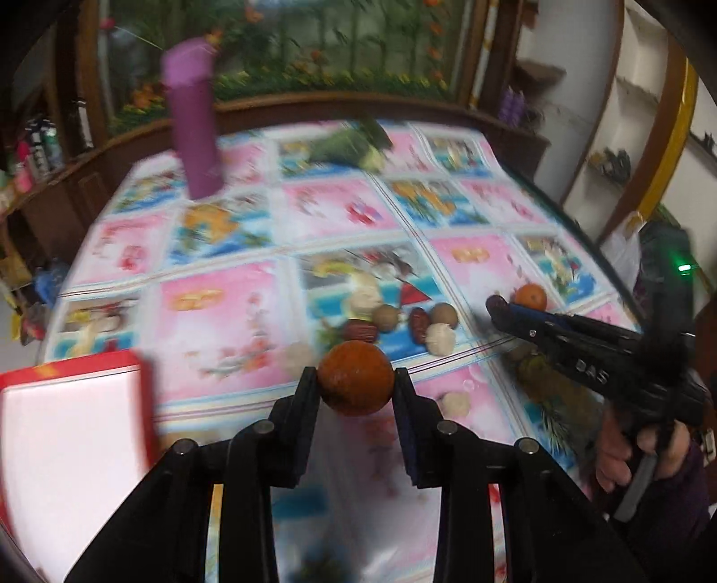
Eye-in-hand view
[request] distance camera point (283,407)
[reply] ~87 mm.
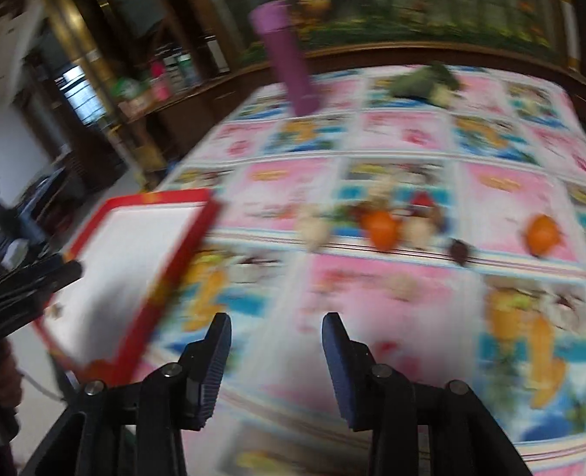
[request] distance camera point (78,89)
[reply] ~3307 mm.
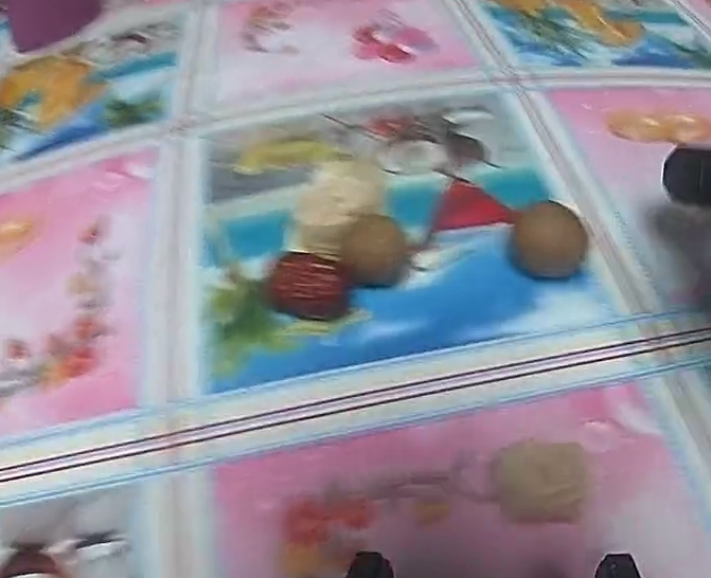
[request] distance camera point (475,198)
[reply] ~226 mm.
